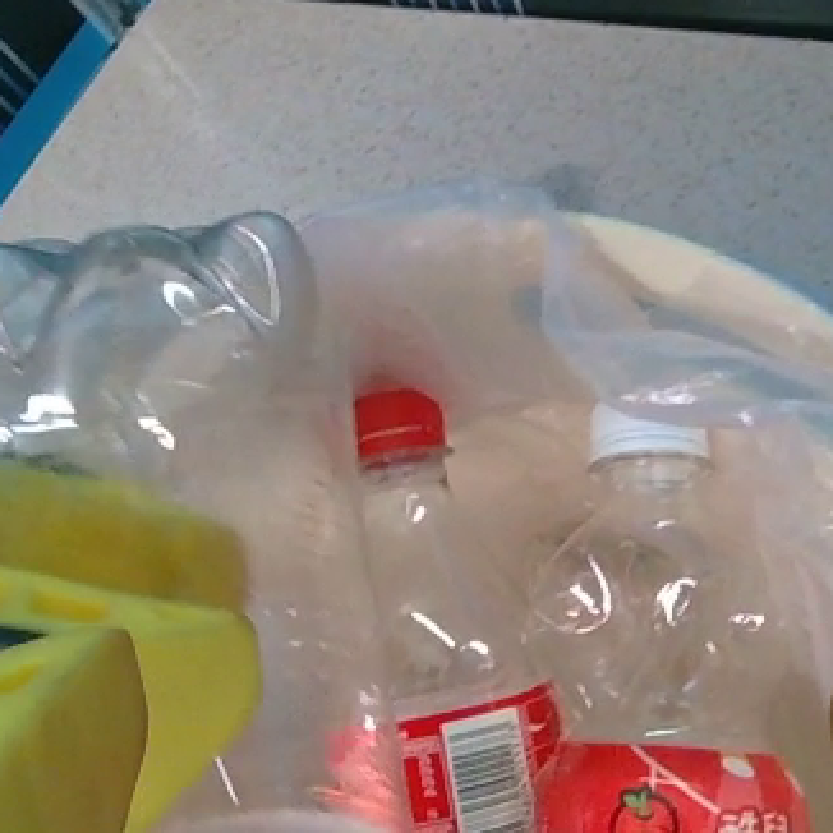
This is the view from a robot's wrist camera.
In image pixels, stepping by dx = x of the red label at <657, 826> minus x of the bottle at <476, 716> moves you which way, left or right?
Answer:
right
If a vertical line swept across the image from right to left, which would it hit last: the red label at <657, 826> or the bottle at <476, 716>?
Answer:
the bottle
